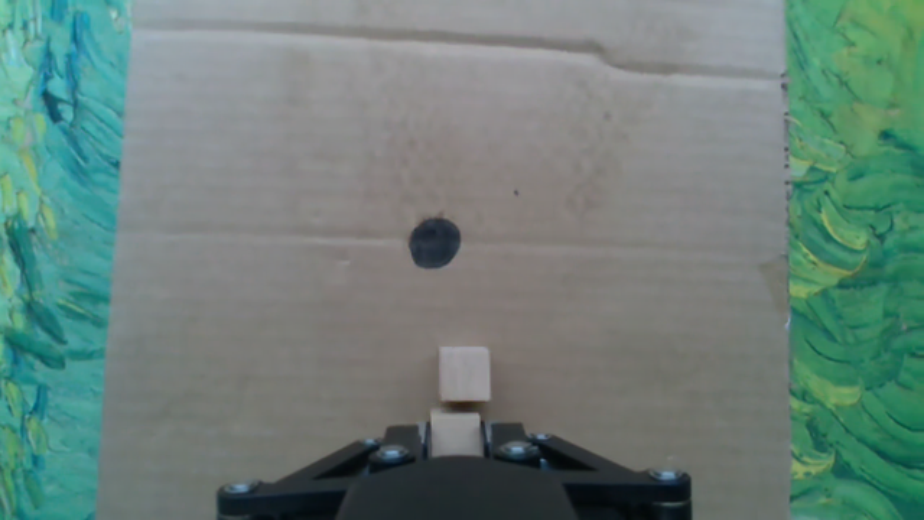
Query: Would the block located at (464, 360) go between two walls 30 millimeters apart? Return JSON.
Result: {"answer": true}
